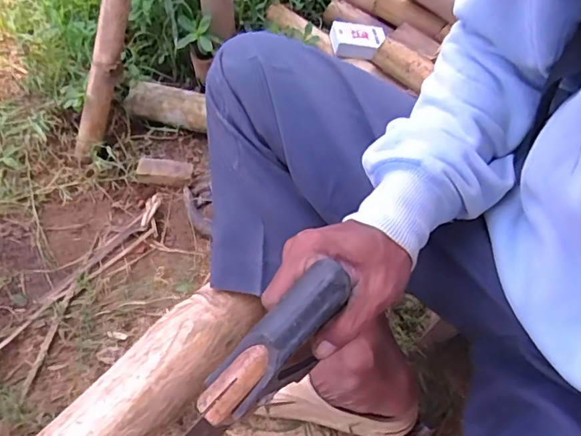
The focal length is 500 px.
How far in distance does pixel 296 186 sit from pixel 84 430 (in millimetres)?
314

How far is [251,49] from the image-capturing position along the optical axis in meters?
0.472

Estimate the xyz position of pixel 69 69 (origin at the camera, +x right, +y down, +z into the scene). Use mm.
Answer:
(-363, -244, 824)

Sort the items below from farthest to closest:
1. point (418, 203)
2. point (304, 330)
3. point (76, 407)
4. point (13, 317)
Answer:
point (13, 317) → point (76, 407) → point (418, 203) → point (304, 330)

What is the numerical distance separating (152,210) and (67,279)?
15.7 centimetres

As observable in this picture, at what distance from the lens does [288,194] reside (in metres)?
0.502

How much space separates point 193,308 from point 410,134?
0.327 m

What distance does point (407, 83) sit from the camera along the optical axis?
853 millimetres

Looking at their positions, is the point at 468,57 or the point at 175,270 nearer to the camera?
the point at 468,57

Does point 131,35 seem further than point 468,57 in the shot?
Yes

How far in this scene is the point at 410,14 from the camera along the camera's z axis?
0.917 metres

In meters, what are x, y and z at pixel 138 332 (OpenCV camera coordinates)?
(-0.214, 0.160, 0.705)

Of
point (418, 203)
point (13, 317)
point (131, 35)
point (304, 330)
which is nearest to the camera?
point (304, 330)

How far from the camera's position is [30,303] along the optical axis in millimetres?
718

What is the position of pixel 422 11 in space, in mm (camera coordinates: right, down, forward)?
(240, -376, 912)

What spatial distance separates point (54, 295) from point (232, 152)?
0.392m

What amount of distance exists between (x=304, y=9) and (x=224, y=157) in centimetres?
55.8

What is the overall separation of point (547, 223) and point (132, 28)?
72.9cm

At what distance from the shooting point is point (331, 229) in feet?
1.139

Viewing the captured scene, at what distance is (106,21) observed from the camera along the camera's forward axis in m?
0.719

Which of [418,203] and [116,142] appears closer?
[418,203]

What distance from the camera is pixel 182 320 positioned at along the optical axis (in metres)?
0.567

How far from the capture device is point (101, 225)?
0.788 metres
